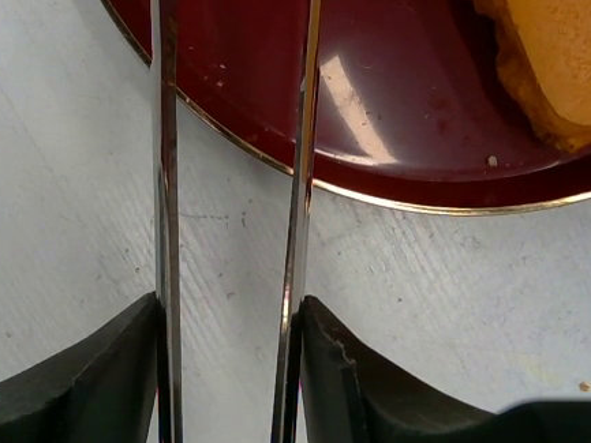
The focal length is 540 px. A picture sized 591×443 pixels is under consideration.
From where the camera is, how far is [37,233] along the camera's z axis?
0.22 meters

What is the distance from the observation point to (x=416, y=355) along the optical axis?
9.21 inches

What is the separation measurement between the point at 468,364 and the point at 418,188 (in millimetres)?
84

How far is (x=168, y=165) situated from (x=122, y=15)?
5.9 cm

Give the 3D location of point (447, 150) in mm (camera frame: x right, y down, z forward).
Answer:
(59, -28, 216)

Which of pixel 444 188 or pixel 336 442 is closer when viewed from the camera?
pixel 336 442

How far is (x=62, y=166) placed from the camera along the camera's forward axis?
22.0cm

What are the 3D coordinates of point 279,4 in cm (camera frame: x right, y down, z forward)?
(-0.7, -8.3, 20.9)

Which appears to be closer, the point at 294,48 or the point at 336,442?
the point at 336,442

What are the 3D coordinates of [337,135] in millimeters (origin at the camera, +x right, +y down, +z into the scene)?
(16, -34, 214)

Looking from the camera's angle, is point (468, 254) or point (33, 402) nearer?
point (33, 402)

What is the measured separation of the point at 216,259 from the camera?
0.23m

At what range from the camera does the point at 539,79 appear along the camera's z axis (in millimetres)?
181

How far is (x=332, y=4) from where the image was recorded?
20.9 centimetres

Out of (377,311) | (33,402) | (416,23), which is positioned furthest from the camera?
(377,311)

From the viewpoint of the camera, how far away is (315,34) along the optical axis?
208 millimetres

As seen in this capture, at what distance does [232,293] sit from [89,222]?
0.225ft

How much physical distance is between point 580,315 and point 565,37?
11.9cm

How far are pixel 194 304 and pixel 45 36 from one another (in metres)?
0.13

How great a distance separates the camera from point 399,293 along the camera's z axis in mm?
230

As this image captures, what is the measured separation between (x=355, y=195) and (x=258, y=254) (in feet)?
0.17

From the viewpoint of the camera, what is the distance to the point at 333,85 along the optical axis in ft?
0.69

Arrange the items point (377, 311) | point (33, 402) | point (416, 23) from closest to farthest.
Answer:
point (33, 402)
point (416, 23)
point (377, 311)
